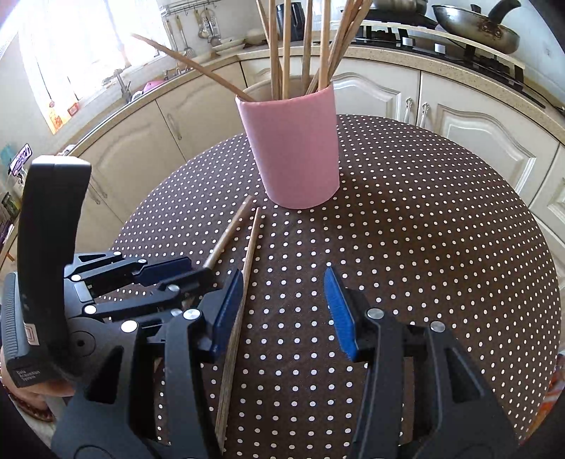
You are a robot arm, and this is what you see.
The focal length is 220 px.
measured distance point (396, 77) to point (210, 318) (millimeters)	630
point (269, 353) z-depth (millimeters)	133
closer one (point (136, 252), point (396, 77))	point (136, 252)
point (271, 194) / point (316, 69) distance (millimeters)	621
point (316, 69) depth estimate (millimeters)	598
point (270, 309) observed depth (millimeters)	156
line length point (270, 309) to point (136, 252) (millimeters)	183
